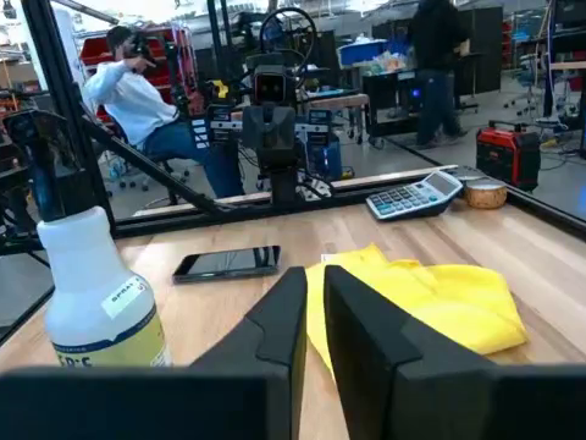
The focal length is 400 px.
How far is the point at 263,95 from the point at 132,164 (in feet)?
0.932

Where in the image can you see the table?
(245,303)

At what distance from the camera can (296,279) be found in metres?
0.097

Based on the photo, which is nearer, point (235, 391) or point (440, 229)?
point (235, 391)

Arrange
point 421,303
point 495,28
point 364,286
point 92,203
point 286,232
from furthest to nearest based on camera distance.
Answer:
1. point 495,28
2. point 286,232
3. point 421,303
4. point 92,203
5. point 364,286

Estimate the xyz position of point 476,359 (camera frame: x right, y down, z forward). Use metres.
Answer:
(0.029, 0.022, 0.062)

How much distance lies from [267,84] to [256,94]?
21 millimetres

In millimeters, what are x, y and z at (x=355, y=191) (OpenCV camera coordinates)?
(123, -56, 785)

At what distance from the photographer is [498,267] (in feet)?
1.534

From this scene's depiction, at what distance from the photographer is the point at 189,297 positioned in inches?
19.59

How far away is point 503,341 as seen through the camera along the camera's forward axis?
337 mm

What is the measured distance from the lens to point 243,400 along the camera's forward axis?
34mm

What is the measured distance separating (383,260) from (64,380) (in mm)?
488

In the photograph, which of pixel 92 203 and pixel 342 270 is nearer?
pixel 342 270

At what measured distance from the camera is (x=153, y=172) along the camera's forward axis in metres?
0.713

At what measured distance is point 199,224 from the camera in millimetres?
752

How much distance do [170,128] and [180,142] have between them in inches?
3.92

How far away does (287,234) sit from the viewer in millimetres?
660
